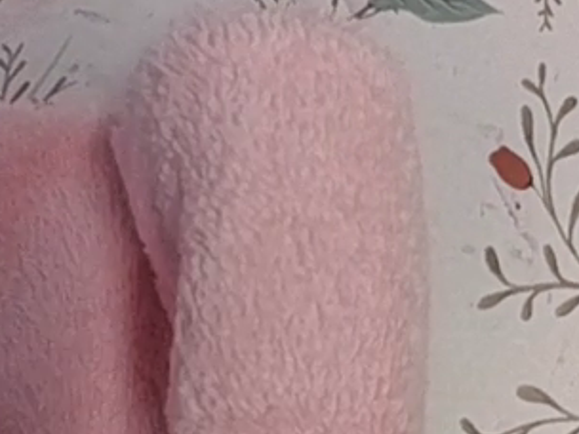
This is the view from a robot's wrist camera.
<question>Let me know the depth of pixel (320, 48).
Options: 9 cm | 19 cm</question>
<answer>9 cm</answer>
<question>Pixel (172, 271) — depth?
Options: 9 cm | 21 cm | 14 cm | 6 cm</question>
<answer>9 cm</answer>
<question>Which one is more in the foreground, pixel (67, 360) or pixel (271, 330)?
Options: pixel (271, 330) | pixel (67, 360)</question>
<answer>pixel (271, 330)</answer>
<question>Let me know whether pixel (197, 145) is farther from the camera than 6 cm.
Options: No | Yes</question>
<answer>Yes</answer>
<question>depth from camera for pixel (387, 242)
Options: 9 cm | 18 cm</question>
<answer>9 cm</answer>
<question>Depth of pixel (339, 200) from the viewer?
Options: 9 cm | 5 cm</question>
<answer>9 cm</answer>
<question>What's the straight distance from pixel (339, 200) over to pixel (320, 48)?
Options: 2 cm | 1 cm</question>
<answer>2 cm</answer>
